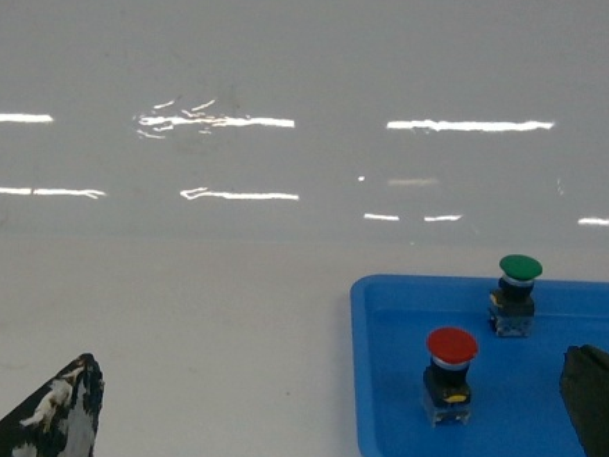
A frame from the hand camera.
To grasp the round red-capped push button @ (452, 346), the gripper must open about 3.6 cm.
